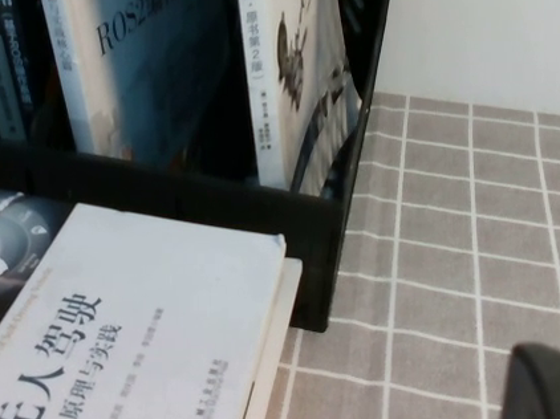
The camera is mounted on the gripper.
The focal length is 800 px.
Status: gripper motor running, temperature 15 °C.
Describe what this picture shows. Several books with Chinese writing on their covers are in and in front of a black shelf, on a surface patterned with a white grid.
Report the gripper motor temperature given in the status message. 15 °C
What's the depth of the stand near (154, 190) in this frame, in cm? 40.6 centimeters
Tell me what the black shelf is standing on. The black shelf is standing on a surface with a grey-brown and white grid pattern.
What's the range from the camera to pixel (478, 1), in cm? 60.2 centimeters
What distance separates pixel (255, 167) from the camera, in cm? 43.2 centimeters
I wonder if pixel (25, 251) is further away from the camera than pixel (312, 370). no
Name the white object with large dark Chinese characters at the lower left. It is a book with a white cover.
